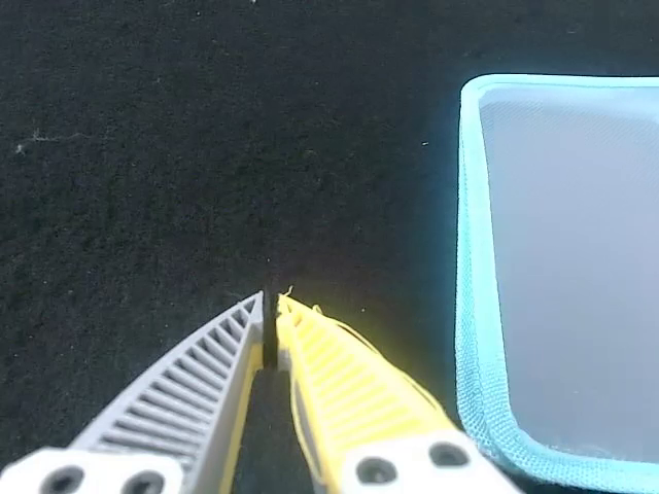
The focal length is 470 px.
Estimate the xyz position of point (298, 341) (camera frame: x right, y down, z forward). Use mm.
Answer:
(-5, 25, 116)

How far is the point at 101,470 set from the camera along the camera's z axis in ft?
0.23

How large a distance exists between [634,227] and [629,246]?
1.3 centimetres

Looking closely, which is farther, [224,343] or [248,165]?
[248,165]

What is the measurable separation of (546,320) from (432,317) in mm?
49

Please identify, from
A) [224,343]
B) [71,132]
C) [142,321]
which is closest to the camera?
[224,343]

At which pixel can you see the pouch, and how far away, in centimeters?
[556, 268], 22.4 centimeters

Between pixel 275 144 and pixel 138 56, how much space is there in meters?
0.15

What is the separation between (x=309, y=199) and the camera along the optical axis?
0.26 m

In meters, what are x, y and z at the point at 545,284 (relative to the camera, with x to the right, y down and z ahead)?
(0.106, 0.020, 0.219)

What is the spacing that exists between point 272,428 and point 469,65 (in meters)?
0.27

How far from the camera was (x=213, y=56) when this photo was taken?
1.134 feet

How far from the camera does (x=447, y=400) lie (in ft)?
0.62

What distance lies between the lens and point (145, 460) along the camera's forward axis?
0.07 m

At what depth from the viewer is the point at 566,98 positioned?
283 millimetres

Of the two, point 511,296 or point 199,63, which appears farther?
point 199,63

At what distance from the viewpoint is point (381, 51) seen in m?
0.34

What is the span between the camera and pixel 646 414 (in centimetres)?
18.4
